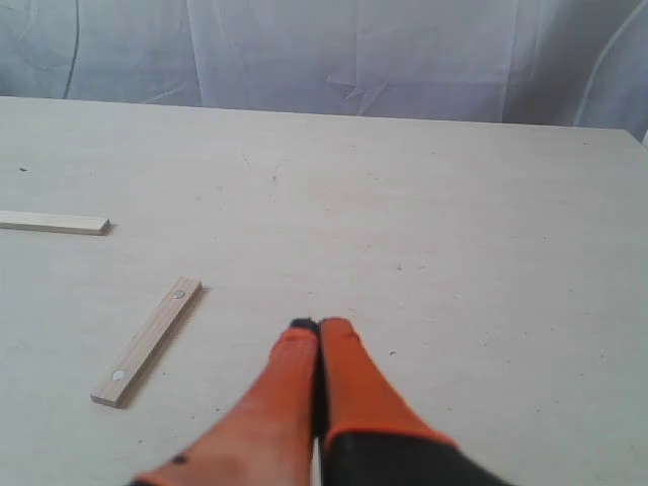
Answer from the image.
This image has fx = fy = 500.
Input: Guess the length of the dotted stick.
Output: About 113 mm.
